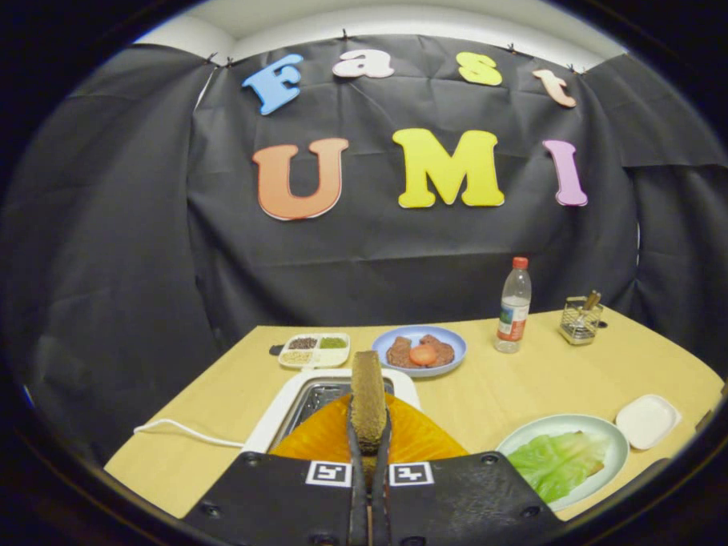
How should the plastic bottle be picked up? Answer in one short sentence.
Grip it gently around the body and keep it upright so it doesn't get crushed or tip over.

Between the bottle at x=514, y=304 and the spot at x=283, y=415, what's closest to the camera? Answer in a sentence.
The spot at x=283, y=415 is in front.

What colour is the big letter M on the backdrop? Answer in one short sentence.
The letter M is yellow.

Would you say the spot at x=368, y=398 lies more than 6 cm from where the camera is? Write 1 for yes and 0 for no.
1

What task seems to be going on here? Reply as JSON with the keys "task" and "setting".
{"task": "preparing or cooking food with a gripper", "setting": "a table with a black cloth backdrop"}

